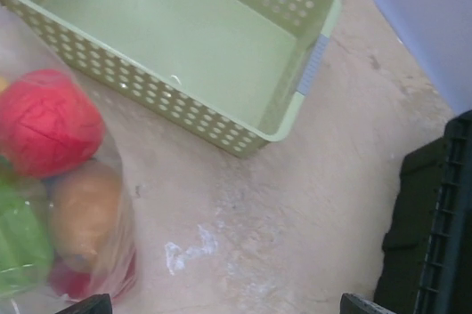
What's the left-right separation from the fingertips to the green basket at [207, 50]?
(1) 2.1 centimetres to the right (2) 2.1 centimetres to the left
Answer: 2
How far the fingers are from the bag at [8, 208]?
(1) 6.7 centimetres (2) 17.6 centimetres (3) 4.1 centimetres (4) 10.9 centimetres
Answer: 2
The green basket: how far in front of the fingers, along the direction the hand points?
(1) 37.3 centimetres (2) 17.5 centimetres
Answer: 1
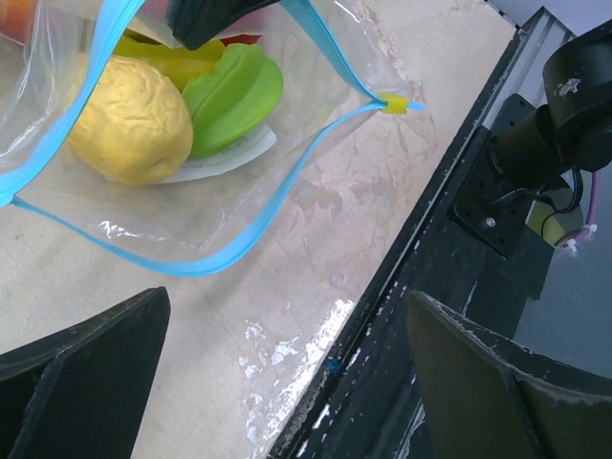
What's the left-right separation from the fingertips to the bag at [181, 225]?
(1) 8.0 centimetres to the left (2) 8.0 centimetres to the right
Answer: 1
How far the fingers are from the yellow fruit?
(1) 8.1 centimetres (2) 13.5 centimetres
Answer: 2
The bag at [181, 225]: how far in front of the fingers, along the direction the hand points?
(1) 44.8 centimetres (2) 22.7 centimetres (3) 5.8 centimetres (4) 11.5 centimetres
Answer: 4
